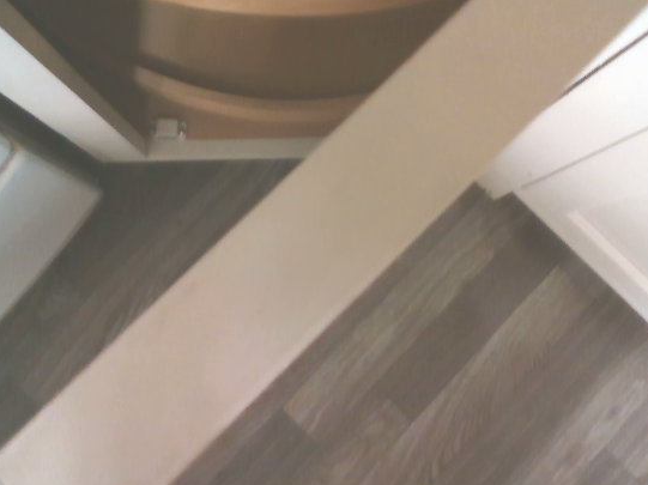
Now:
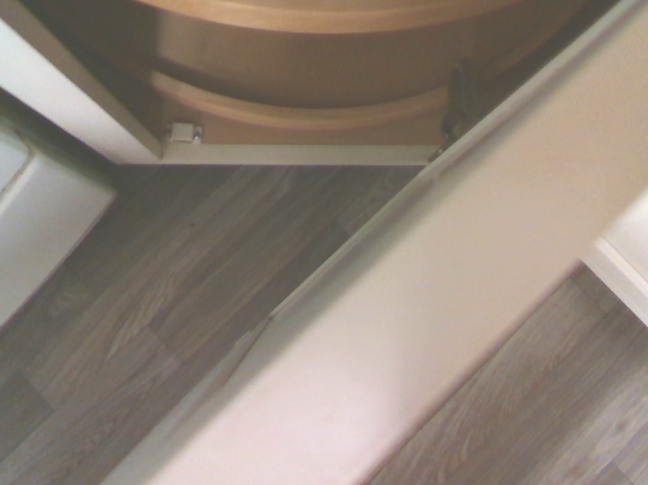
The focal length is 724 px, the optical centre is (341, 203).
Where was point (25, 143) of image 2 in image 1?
[7, 138]
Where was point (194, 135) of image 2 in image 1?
[179, 131]
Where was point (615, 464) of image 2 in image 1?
[608, 450]
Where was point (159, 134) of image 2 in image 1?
[144, 131]
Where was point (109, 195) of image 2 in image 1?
[95, 194]
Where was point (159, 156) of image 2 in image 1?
[145, 152]
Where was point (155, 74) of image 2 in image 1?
[138, 70]
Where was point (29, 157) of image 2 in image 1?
[11, 153]
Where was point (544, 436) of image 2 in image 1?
[537, 424]
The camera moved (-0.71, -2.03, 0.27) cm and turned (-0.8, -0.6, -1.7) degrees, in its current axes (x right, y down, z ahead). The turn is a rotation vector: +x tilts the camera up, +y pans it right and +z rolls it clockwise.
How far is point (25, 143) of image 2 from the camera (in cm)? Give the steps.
Match in image 1: (7, 138)
Lens distortion: small
With the camera's turn undone = (7, 138) rotated by (0.8, 0.6, 1.7) degrees = (18, 118)
Parallax in y = 118 - 143 = -25 px
Pixels from centre = 118 - 203 = -85 px
Depth = (focal length * move down - pixels from centre * move ahead) / parallax = (724 * (-2.03) - (-85) * 0.27) / (-25) = (-1469.72 - (-22.95)) / (-25) = -1446.77 / (-25) = 57.9 cm
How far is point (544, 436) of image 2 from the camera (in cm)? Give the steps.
Match in image 1: (537, 424)
Lens distortion: small
With the camera's turn undone = (537, 424) rotated by (0.8, 0.6, 1.7) degrees = (538, 419)
Parallax in y = 419 - 436 = -17 px
Pixels from centre = 419 - 203 = 216 px
Depth = (focal length * move down - pixels from centre * move ahead) / parallax = (724 * (-2.03) - 216 * 0.27) / (-17) = (-1469.72 - 58.32) / (-17) = -1528.04 / (-17) = 89.9 cm
